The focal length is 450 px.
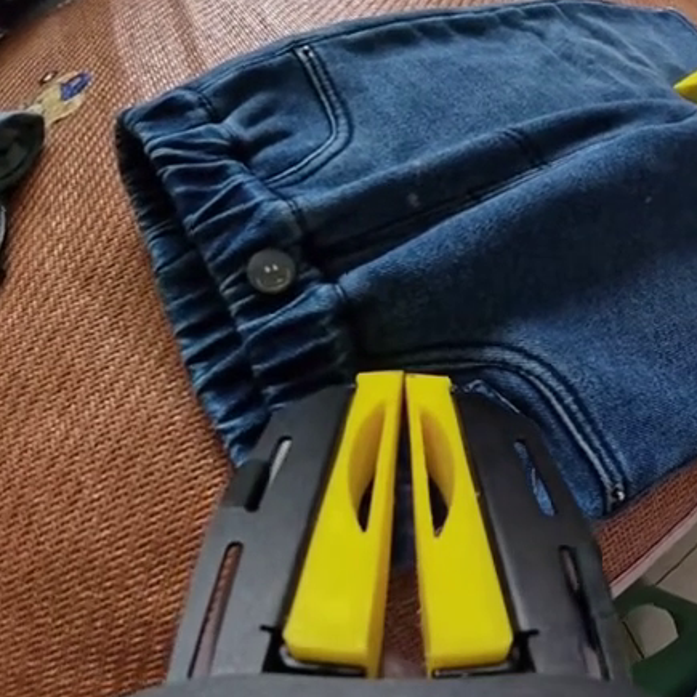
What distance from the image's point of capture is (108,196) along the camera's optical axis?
1.008 ft

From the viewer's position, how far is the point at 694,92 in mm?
371

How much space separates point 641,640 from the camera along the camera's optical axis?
0.757 m

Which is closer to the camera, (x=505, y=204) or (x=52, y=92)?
(x=505, y=204)

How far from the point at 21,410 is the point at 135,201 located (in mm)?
147

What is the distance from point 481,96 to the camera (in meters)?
0.346

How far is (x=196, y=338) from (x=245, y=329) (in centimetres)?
3.5

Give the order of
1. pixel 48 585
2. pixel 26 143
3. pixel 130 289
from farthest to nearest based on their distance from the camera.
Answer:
pixel 26 143, pixel 130 289, pixel 48 585

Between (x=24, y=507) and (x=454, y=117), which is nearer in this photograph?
(x=24, y=507)

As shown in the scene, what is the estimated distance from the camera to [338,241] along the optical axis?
25.3 cm

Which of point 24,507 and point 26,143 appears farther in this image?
point 26,143

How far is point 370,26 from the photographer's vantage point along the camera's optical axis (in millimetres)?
362

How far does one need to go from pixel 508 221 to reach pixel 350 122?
0.154 meters

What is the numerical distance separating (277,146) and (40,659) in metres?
0.356

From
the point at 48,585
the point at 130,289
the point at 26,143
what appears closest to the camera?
the point at 48,585

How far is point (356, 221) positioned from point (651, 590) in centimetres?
92.7

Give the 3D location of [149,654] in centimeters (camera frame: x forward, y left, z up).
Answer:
(19.2, 11.0, -15.8)

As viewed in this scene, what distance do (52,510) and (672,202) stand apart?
0.456 metres

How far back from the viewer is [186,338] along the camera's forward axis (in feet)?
0.800

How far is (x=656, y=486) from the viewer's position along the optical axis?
0.234 m

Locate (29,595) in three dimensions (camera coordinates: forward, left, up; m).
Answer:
(0.195, 0.185, -0.133)

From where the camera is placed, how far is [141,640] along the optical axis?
19.3cm

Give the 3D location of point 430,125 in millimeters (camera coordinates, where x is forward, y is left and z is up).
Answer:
(323, -59, 174)
